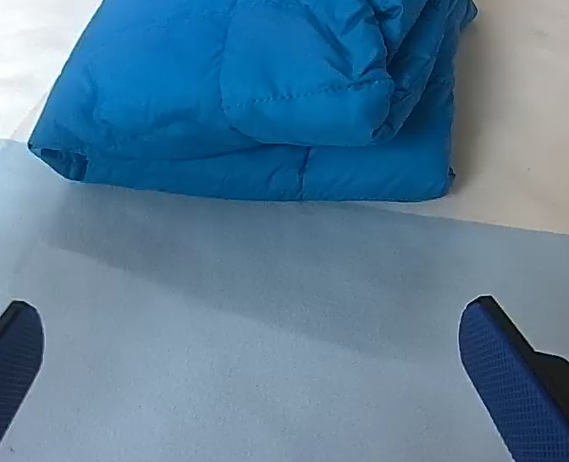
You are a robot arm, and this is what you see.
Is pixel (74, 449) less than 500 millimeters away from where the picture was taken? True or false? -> True
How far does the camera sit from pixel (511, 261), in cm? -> 24
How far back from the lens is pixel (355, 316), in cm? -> 24
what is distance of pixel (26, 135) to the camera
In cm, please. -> 35
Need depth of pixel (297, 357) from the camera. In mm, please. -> 233
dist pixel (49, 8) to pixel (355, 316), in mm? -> 442
